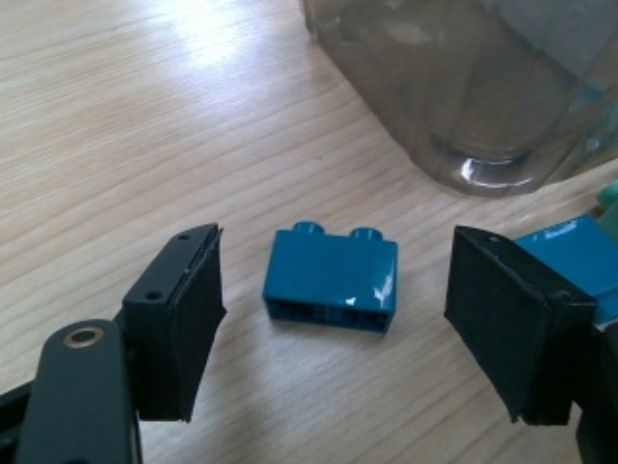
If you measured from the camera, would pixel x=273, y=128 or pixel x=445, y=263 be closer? pixel x=445, y=263
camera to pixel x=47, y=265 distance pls 123 millimetres
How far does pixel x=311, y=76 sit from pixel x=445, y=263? 90 millimetres
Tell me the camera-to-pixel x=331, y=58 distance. 160 millimetres
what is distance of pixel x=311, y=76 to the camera 162 millimetres
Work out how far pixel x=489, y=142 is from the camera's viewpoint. 104 millimetres
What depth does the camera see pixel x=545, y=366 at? 66 millimetres
